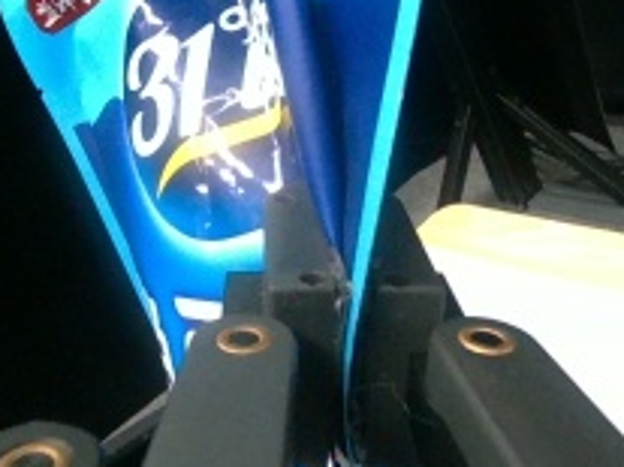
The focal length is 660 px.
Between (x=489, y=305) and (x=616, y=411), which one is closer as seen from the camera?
(x=616, y=411)

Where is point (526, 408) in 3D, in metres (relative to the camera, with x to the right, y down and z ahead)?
(0.020, 0.016, 0.064)

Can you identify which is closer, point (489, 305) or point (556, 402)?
point (556, 402)

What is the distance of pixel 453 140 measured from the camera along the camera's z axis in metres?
1.53

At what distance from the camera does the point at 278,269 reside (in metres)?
0.08

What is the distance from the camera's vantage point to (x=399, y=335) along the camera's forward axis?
84mm

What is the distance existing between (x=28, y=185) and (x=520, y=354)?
3.628 ft

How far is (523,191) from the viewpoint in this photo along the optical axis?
159.8 centimetres

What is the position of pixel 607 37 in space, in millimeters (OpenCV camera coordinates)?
(660, -441, 1502)

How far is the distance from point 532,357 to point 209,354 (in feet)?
0.11

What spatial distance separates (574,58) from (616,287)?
110.6cm

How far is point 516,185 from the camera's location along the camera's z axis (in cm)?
158.4

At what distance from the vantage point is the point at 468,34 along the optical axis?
1.42m

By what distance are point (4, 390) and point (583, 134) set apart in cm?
132.4

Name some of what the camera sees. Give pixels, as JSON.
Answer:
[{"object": "pouch", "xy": [227, 103]}]

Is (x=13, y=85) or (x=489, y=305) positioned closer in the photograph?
(x=489, y=305)

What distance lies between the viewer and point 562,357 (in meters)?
0.44

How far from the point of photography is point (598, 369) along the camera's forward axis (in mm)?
420
